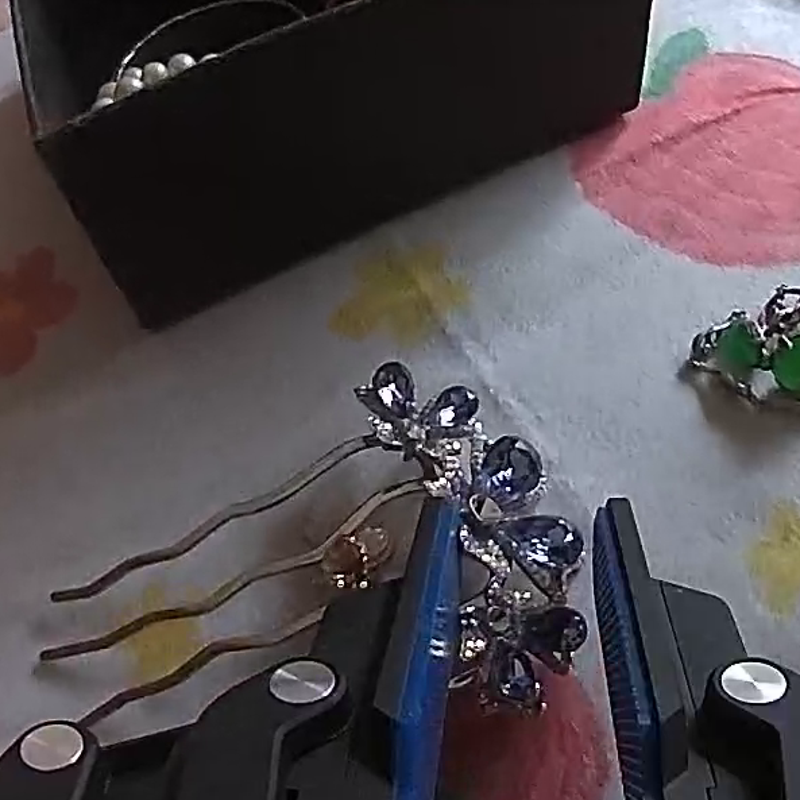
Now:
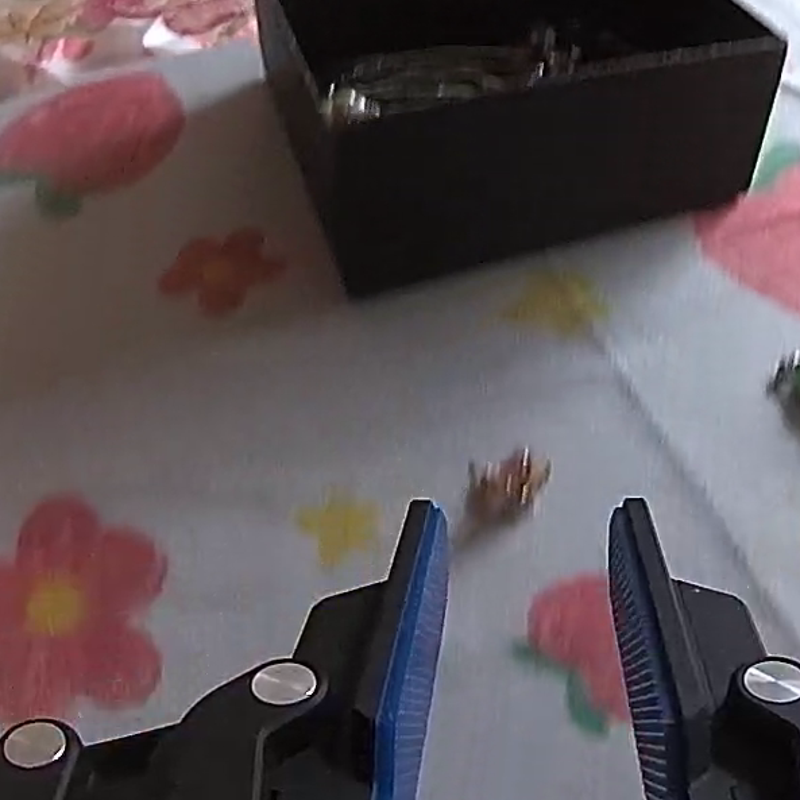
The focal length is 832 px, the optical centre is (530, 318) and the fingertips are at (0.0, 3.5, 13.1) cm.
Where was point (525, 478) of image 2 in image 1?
[359, 559]
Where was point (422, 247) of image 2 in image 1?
[217, 255]
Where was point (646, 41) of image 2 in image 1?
out of view
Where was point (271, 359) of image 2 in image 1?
[68, 421]
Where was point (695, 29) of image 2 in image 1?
out of view
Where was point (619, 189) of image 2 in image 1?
[463, 134]
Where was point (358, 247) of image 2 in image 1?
[144, 261]
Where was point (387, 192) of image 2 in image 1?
[169, 183]
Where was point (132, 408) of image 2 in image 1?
out of view
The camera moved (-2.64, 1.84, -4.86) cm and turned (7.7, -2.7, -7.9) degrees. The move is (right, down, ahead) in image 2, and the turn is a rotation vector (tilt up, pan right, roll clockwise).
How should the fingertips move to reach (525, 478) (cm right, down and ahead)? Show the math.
Match in image 1: (359, 559)
Lens distortion: small
Corrected for the turn = (359, 559) rotated by (-7.7, 2.7, 7.9) degrees = (352, 658)
Disparity in y = 658 - 478 = 180 px
Pixels from centre = 658 - 318 = 340 px
Depth = (focal length × move down - pixels from centre × move ahead) / disparity = (832 × 1.84 - 340 × (-4.86)) / 180 = (1530.88 - (-1652.4)) / 180 = 3183.28 / 180 = 17.7 cm
Right of the camera = (x - centre x) × depth / focal length = (525 - 530) × 17.7 / 832 = -0.1 cm
Down from the camera = (y - centre y) × depth / focal length = (478 - 318) × 17.7 / 832 = 3.4 cm
From the fingertips = (right, down, depth) - fingertips = (-0.1, 3.4, 17.7) - (0.0, 3.5, 13.1) = (-0.1, -0.1, 4.6) cm
Between the fingers? no
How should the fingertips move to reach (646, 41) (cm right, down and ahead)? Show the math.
Match in image 1: out of view, so can't triangulate
Estimated depth ≈ 26.7 cm
Right of the camera ≈ 3.9 cm
Down from the camera ≈ -9.3 cm
From the fingertips = (right, down, depth) - fingertips = (3.9, -9.3, 26.7) - (0.0, 3.5, 13.1) = (3.9, -12.8, 13.6) cm
Between the fingers? no
